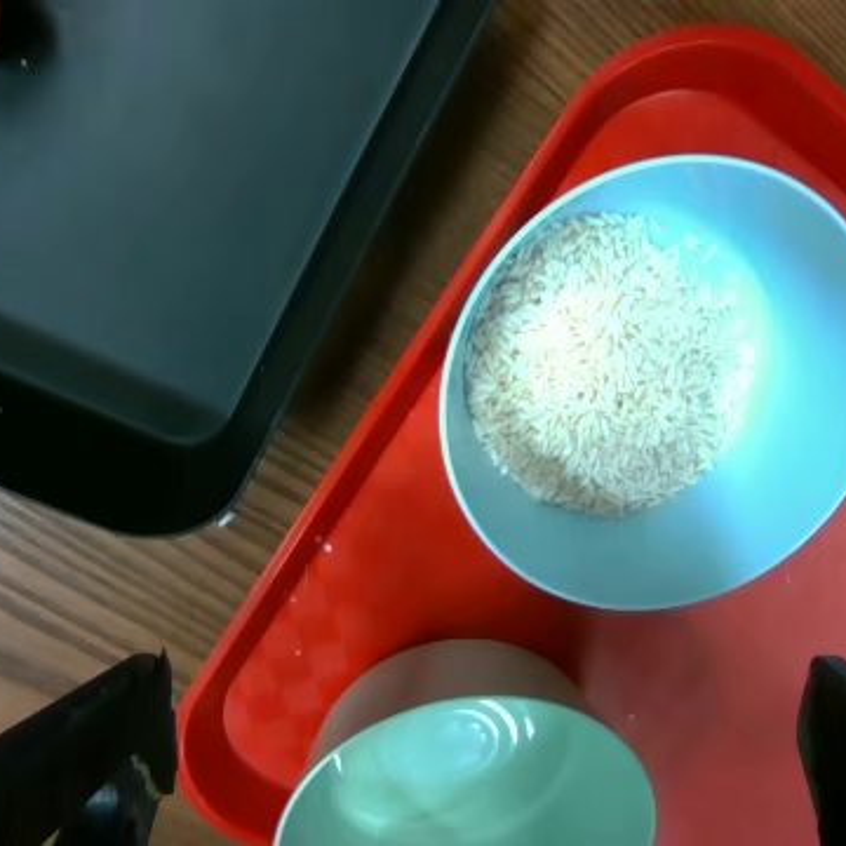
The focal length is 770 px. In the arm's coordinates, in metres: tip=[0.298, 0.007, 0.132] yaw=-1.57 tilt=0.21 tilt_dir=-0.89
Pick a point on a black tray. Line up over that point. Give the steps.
Black tray: pixel (55, 233)
Where the gripper would land: (413, 395)
Error right in the image ≈ -0.093 m
Error up in the image ≈ 0.046 m
Image right, in the arm's axes = (cos(yaw), sin(yaw)) = (cos(-1.57), sin(-1.57)) = (0.001, -1.000)
Image up, in the arm's axes = (-sin(yaw), cos(yaw)) = (1.000, 0.001)
Move = error right × image right + error up × image up = -0.093 × (0.001, -1.000) + 0.046 × (1.000, 0.001) = (0.046, 0.093) m
Goal = tip + move = (0.298, 0.007) + (0.046, 0.093) = (0.344, 0.100) m
Distance to move = √(0.046² + 0.093²) = 0.104 m
Lined up before the move (within 0.02 m)? 0.104 ≥ 0.02, so no
